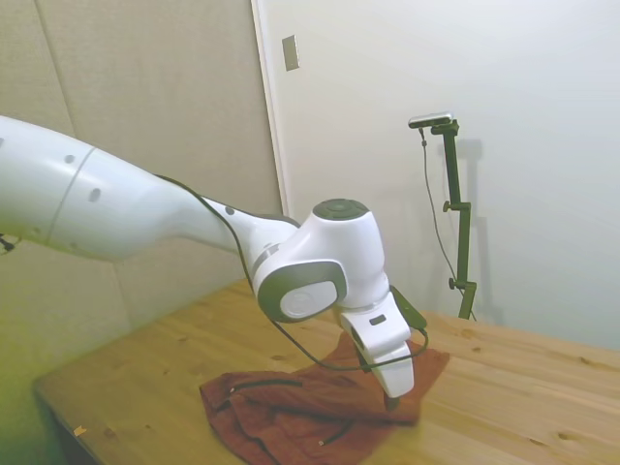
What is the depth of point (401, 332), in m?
0.480
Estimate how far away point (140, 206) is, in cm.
37.3
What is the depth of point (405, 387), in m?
0.497
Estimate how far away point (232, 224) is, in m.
0.524
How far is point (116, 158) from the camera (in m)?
0.387
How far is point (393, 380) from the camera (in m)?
0.488
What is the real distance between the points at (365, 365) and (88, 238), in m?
0.487
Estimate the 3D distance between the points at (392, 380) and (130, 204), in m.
0.374
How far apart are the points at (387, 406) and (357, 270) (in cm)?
25.4
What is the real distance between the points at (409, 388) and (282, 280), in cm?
22.9
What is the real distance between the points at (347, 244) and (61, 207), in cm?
29.5
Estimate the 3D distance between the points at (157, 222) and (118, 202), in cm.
4.7
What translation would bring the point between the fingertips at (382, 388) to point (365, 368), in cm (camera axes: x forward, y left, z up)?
2.8, 2.4, 2.4
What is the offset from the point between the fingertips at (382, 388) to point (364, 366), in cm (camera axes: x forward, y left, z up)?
2.5, 2.6, 2.9
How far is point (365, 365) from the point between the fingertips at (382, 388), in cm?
4.6
